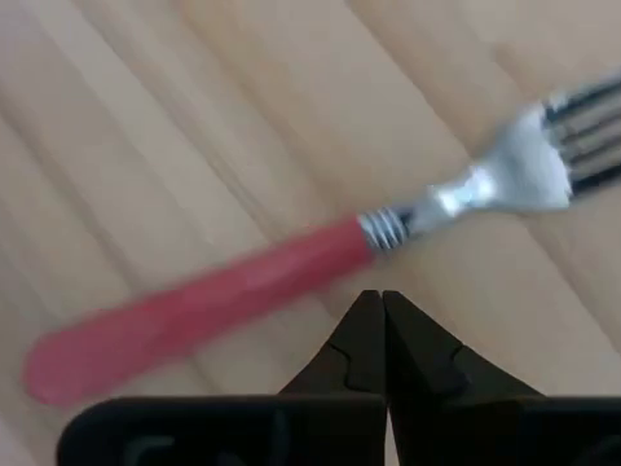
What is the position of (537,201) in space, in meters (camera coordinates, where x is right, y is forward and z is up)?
(0.062, 0.109, 0.009)

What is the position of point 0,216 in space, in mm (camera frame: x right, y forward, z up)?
(-85, 123, 4)

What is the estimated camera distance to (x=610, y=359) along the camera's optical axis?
0.106 m

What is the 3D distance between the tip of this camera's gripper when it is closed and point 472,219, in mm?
33

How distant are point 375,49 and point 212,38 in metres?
0.045

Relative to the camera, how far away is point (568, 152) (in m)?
0.108

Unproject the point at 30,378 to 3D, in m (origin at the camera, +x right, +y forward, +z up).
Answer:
(-0.075, 0.118, -0.039)

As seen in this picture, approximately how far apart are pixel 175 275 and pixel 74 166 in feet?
0.135

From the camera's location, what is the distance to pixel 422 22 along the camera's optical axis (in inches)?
4.44

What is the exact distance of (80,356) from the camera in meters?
0.114

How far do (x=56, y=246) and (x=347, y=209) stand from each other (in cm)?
8.1

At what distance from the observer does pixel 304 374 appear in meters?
0.064

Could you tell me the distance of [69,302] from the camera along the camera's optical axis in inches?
4.76

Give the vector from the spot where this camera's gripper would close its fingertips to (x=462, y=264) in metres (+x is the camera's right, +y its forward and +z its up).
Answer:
(0.021, 0.003, 0.011)

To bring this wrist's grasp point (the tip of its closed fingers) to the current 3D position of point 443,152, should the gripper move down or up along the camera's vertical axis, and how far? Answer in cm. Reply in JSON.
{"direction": "up", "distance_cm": 4.1}

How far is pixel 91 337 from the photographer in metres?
0.115

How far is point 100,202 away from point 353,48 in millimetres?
82

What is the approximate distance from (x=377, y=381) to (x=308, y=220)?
0.060 m

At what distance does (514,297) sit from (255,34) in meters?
0.101

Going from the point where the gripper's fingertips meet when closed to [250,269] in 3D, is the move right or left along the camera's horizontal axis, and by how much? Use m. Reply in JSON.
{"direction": "left", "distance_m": 0.036}

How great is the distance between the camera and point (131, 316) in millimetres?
114

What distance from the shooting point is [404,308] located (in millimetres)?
92
